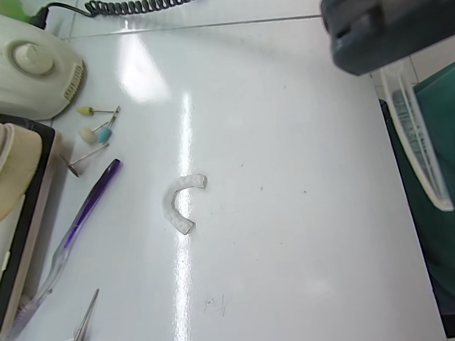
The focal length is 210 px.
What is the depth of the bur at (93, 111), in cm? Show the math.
Opposite edges: (76, 111), (116, 111)
Physical size parallel to the image plane ≈ 5.0 cm
Apparent size = 116 − 76 = 40 px
Distance = focal length × physical size / apparent size = 210 × 5.0 / 40 = 26.2 cm
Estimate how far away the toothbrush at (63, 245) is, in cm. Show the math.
Opposite edges: (118, 159), (10, 340)
Physical size parallel to the image plane ≈ 22.1 cm
Apparent size = √((118 − 10)² + (340 − 159)²) = 211 px
Distance = focal length × physical size / apparent size = 210 × 22.1 / 211 = 22.0 cm
